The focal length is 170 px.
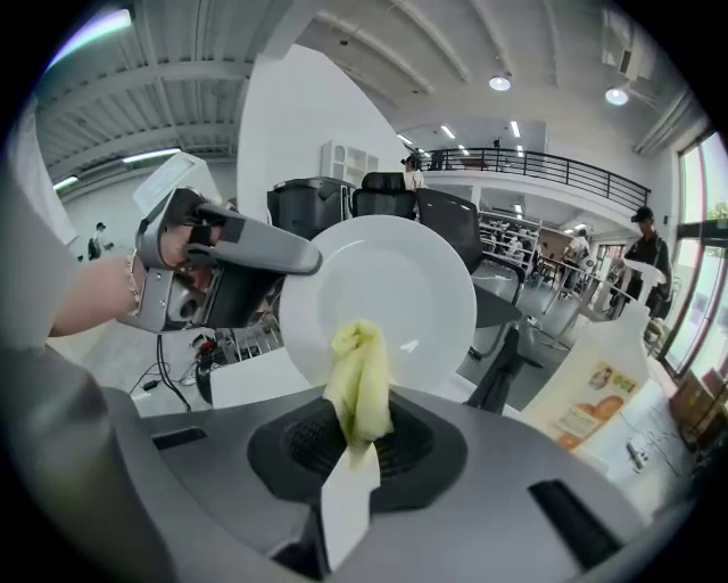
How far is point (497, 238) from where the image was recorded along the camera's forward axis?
4.288m

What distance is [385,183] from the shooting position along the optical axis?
1.204 metres

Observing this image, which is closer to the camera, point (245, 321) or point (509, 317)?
point (245, 321)

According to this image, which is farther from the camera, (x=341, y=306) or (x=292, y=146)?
(x=292, y=146)

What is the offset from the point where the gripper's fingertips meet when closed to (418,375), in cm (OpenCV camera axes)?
(5.1, 1.1, 2.6)

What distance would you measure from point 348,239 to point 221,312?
0.134 meters

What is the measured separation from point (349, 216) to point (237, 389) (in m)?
1.417

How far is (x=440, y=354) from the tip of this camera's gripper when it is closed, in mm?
80

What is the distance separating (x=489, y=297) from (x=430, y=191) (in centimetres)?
68.9

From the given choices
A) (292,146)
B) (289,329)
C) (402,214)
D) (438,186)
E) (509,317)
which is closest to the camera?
(289,329)

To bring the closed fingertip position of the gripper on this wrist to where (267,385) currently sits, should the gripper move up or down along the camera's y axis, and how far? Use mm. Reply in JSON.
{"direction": "down", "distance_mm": 101}

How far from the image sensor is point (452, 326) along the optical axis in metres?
0.136

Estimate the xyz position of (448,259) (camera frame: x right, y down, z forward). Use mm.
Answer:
(69, -32, 130)

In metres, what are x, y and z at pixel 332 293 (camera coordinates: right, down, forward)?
(-0.027, -0.004, 0.143)

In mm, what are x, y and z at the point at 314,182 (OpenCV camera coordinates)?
(-364, -836, 1078)

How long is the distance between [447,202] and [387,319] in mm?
1072

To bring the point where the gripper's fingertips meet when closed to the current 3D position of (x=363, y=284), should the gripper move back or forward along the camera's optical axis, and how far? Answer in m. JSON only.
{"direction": "forward", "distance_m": 0.037}

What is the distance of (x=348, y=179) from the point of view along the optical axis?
2.292 metres

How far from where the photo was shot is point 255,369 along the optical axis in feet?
0.937

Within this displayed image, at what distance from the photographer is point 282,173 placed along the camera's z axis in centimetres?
172.2

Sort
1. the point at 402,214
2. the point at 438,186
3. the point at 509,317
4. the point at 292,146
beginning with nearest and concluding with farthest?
the point at 509,317 < the point at 402,214 < the point at 292,146 < the point at 438,186

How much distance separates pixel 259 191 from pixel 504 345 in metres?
1.793

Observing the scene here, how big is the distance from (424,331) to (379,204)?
136.6 cm

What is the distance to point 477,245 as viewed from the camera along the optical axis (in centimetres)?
95.6

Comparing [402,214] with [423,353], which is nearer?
[423,353]

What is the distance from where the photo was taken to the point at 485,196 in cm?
433.8

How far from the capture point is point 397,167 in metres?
2.895
